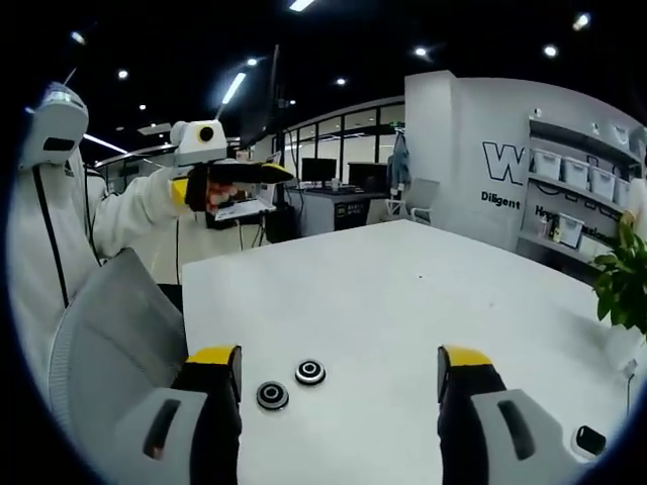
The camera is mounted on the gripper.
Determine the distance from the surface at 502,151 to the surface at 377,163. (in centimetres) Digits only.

217.6

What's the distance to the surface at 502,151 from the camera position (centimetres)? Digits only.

167.0

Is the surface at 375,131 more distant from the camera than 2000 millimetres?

Yes

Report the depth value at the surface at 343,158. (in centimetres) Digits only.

424.6

